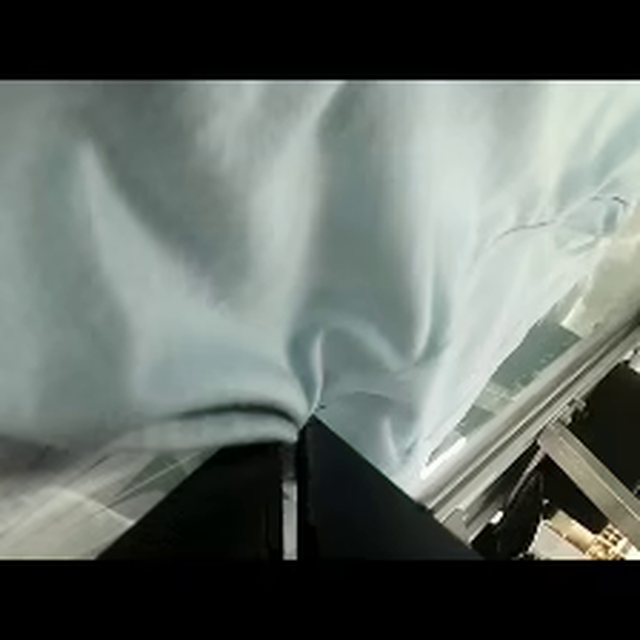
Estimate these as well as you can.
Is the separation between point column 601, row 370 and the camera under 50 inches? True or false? True
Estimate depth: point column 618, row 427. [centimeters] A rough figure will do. It's roughly 57 centimeters from the lens.
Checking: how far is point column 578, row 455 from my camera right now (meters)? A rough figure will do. It's 0.55 meters away.
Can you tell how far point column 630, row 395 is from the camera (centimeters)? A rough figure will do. I'd estimate 57 centimeters.
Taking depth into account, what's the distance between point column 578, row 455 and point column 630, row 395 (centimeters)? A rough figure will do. Around 7 centimeters, point to point.
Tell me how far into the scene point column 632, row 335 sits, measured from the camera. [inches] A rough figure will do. That's 23 inches.
